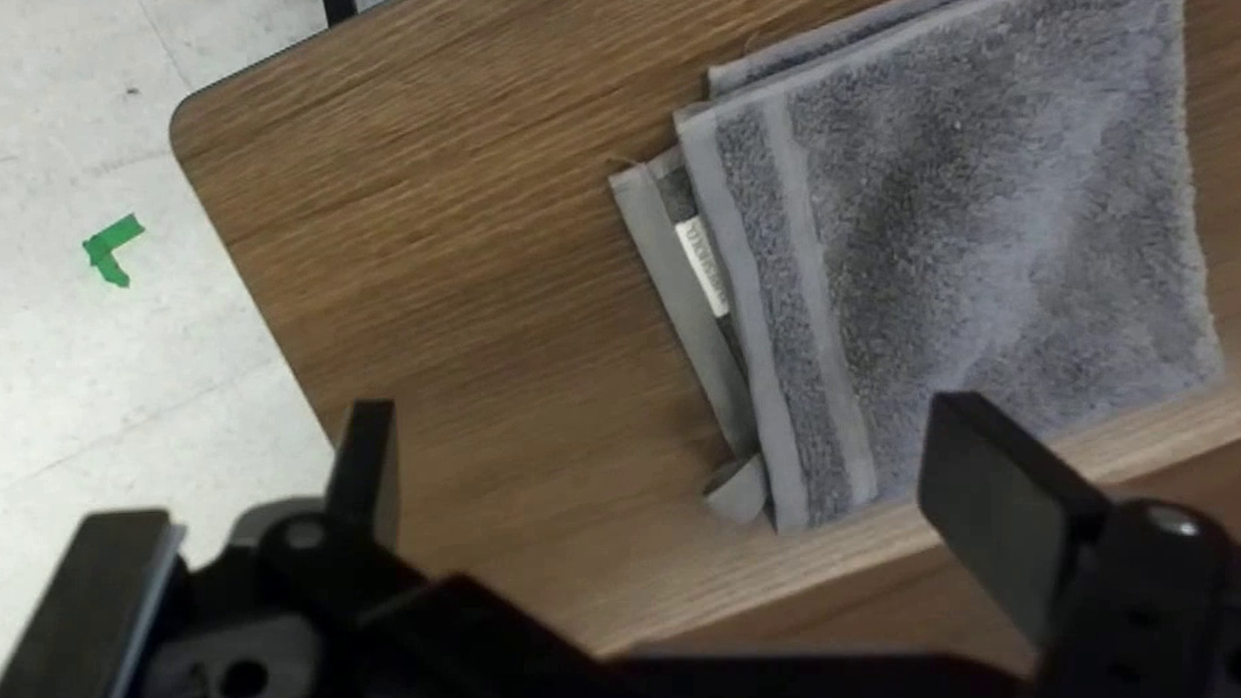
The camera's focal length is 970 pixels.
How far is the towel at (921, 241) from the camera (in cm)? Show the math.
True size ≈ 16.7 cm
Endpoints: (732, 309), (1185, 147)
Size in pixels = √((1185 − 732)² + (309 − 147)²) = 481 px
Depth = focal length × true size ÷ size in pixels = 970 × 16.7 ÷ 481 = 33.7 cm
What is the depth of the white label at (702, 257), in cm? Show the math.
True size ≈ 3.9 cm
Endpoints: (687, 220), (726, 315)
Size in pixels = √((726 − 687)² + (315 − 220)²) = 103 px
Depth = focal length × true size ÷ size in pixels = 970 × 3.9 ÷ 103 = 36.7 cm
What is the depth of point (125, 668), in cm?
9.1
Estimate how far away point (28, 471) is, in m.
1.198
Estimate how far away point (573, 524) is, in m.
0.403
